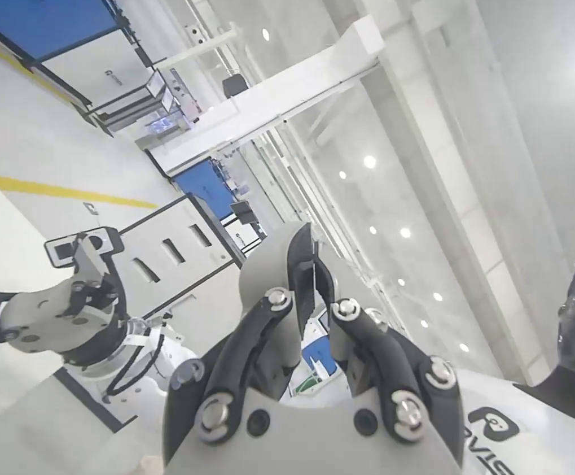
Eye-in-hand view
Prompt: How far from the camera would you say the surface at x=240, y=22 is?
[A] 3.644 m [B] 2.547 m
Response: [A] 3.644 m

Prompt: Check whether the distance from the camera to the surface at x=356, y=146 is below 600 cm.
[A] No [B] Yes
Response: [B] Yes

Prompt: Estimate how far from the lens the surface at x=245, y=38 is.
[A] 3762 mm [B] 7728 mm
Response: [A] 3762 mm

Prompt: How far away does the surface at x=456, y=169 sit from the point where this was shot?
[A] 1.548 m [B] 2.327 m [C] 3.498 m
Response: [B] 2.327 m

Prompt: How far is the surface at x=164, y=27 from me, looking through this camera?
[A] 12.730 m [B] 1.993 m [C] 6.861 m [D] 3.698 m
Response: [D] 3.698 m

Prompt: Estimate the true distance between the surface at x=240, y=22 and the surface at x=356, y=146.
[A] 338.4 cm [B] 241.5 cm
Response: [B] 241.5 cm

